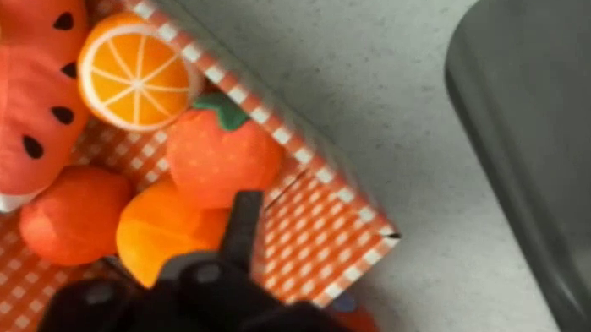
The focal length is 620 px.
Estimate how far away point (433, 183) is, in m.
0.323
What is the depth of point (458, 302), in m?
0.343
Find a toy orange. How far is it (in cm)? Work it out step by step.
Location: (139, 78)
Opposite edges: (88, 39), (175, 117)
Size in pixels = √((175 - 88)² + (117 - 39)²) = 117 px
Real size ≈ 5.1 cm
Distance = focal length × real size / size in pixels = 620 × 5.1 / 117 = 27.0 cm
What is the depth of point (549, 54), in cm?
29.1
